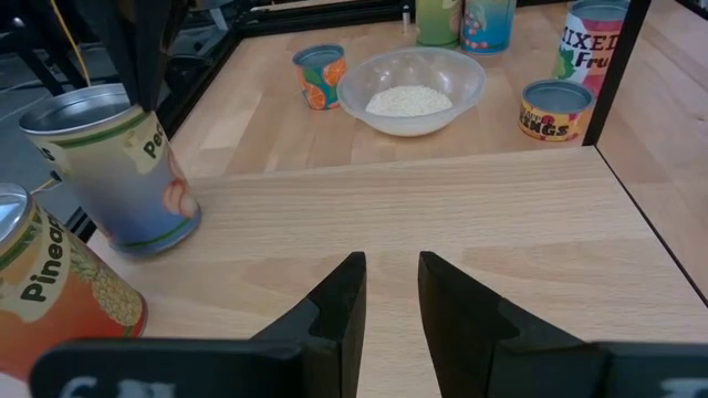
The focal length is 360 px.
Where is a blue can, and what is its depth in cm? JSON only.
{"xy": [482, 22], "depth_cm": 47.7}
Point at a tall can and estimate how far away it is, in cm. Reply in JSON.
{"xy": [96, 136], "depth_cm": 19.7}
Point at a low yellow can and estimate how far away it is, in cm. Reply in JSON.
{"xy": [556, 100], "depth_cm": 35.4}
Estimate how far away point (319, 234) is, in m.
0.254
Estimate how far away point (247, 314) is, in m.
0.217
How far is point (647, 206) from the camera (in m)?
0.287
